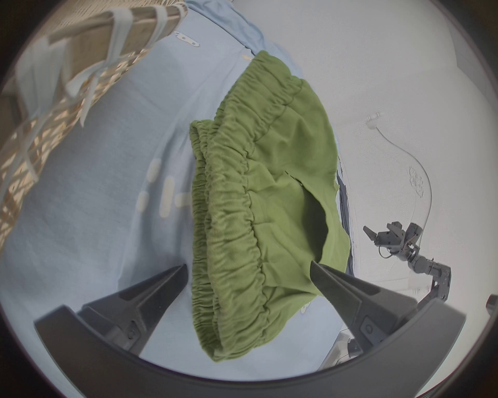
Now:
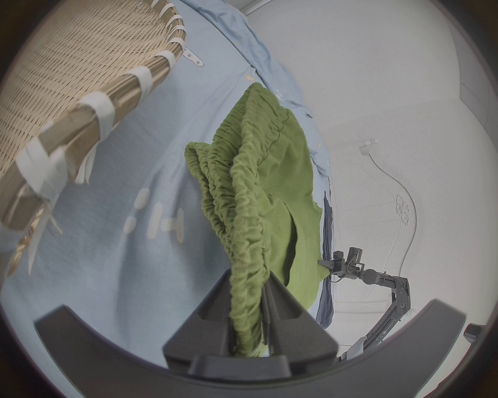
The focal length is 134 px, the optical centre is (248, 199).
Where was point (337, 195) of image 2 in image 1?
[349, 172]
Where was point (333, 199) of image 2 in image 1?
[345, 176]
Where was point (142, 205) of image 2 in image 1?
[155, 178]
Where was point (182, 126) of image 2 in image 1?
[189, 96]
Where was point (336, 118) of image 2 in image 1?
[338, 93]
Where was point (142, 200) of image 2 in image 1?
[152, 171]
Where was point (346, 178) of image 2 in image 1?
[356, 154]
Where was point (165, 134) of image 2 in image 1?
[171, 104]
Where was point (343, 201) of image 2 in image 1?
[356, 178]
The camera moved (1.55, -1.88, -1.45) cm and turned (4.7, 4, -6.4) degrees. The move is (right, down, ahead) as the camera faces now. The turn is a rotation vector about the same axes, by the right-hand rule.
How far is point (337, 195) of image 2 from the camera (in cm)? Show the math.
In image 1: (349, 172)
Lens distortion: too large to triangulate
Estimated depth ≈ 101.0 cm
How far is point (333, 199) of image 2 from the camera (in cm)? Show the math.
In image 1: (345, 176)
Lens distortion: too large to triangulate
Estimated depth ≈ 102.3 cm
